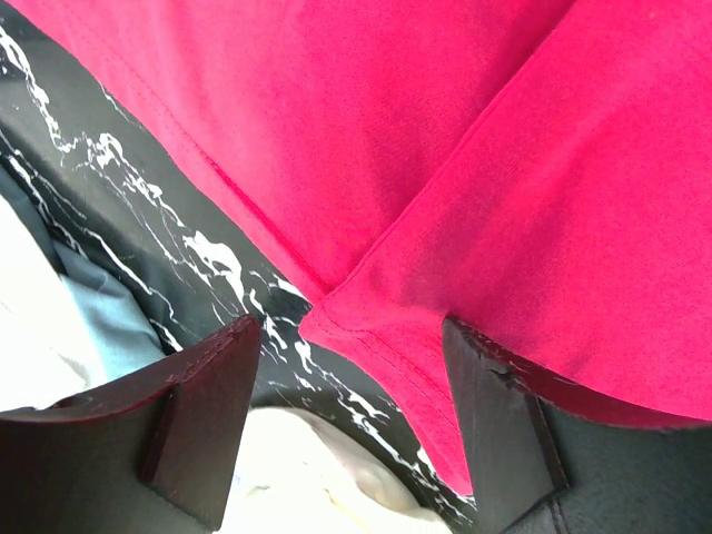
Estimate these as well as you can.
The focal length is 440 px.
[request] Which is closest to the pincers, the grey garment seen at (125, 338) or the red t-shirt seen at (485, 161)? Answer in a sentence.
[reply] Of the two candidates, the grey garment seen at (125, 338) and the red t-shirt, the one nearest the TCP is the red t-shirt.
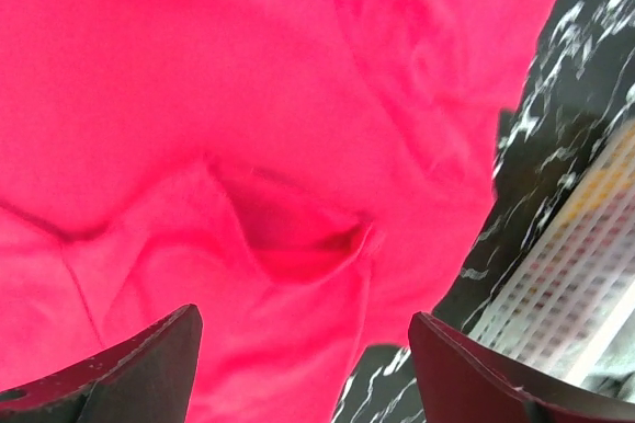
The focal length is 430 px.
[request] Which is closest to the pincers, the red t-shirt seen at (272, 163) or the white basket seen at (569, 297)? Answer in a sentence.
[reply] Of the two candidates, the red t-shirt and the white basket, the one nearest the TCP is the red t-shirt.
